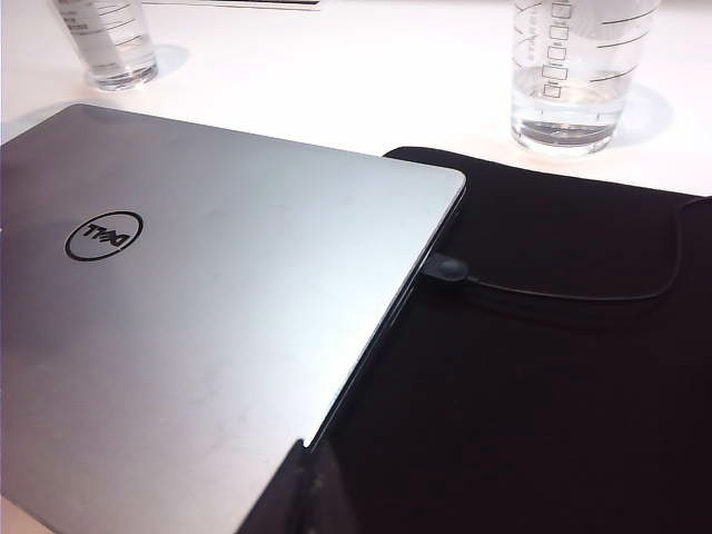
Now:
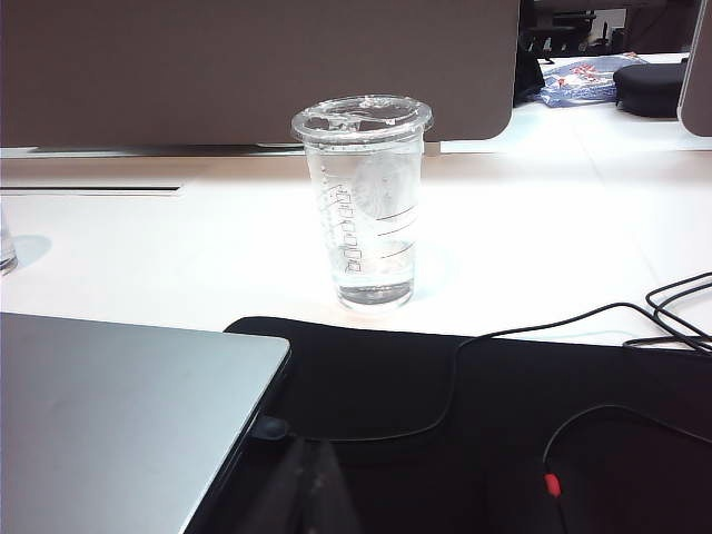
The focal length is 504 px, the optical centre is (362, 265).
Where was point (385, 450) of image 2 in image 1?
[587, 313]
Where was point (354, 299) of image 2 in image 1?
[536, 137]
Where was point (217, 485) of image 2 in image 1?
[388, 320]
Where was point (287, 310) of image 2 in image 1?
[450, 144]
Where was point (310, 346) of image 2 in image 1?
[488, 185]
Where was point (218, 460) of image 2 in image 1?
[390, 293]
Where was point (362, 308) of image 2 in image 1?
[543, 149]
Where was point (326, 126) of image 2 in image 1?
out of view
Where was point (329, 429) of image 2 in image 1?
[514, 281]
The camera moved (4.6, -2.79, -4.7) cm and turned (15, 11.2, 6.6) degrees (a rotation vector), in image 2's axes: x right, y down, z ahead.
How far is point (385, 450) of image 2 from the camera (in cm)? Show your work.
Same point in image 1: (587, 313)
Lens distortion: small
Corrected for the turn = (587, 313) rotated by (-15, -11.2, -6.6) degrees = (497, 424)
Shift in x = 497 - 385 = 112 px
Pixels from centre = 497 - 362 = 135 px
Depth = (focal length * move right - pixels from centre * move ahead) / shift = (504 * 4.6 - 135 * (-4.7)) / 112 = (2318.4 - (-634.5)) / 112 = 2952.9 / 112 = 26.4 cm
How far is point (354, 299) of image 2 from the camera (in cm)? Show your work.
Same point in image 1: (536, 137)
Lens distortion: small
Corrected for the turn = (536, 137) rotated by (-15, -11.2, -6.6) degrees = (420, 262)
Shift in x = 420 - 354 = 66 px
Pixels from centre = 420 - 362 = 58 px
Depth = (focal length * move right - pixels from centre * move ahead) / shift = (504 * 4.6 - 58 * (-4.7)) / 66 = (2318.4 - (-272.6)) / 66 = 2591 / 66 = 39.3 cm
